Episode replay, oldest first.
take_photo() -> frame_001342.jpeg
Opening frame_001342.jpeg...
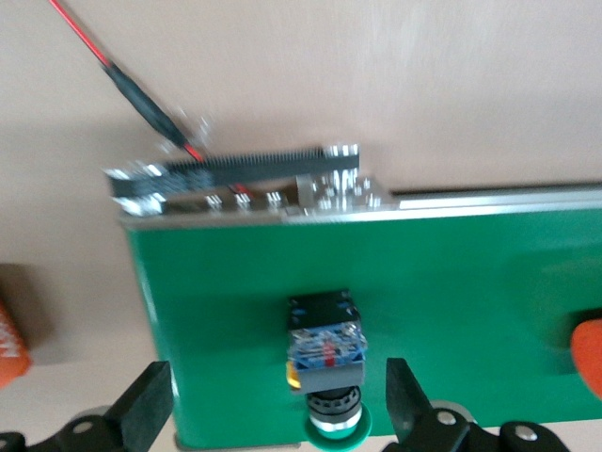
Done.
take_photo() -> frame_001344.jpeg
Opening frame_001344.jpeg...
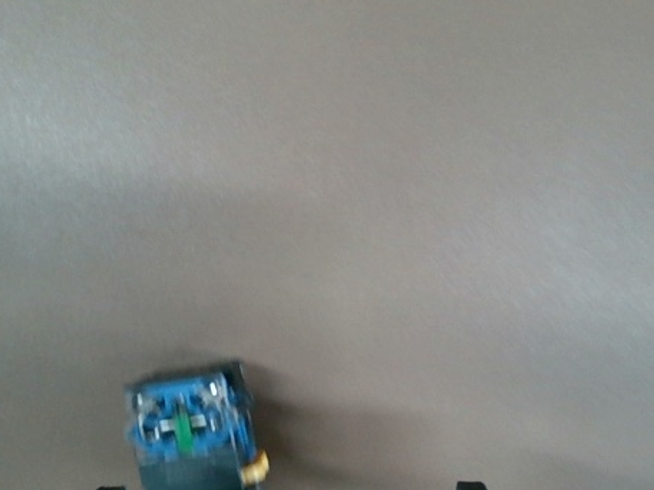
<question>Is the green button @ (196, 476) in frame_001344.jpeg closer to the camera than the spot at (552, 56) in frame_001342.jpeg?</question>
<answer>Yes.</answer>
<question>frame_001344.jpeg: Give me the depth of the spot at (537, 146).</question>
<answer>19 centimeters.</answer>
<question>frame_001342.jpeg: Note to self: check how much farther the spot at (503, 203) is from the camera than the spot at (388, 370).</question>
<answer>4 centimeters.</answer>
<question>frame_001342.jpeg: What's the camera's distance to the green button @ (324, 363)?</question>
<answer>17 centimeters.</answer>
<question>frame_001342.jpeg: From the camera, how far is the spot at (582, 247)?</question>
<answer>19 centimeters.</answer>
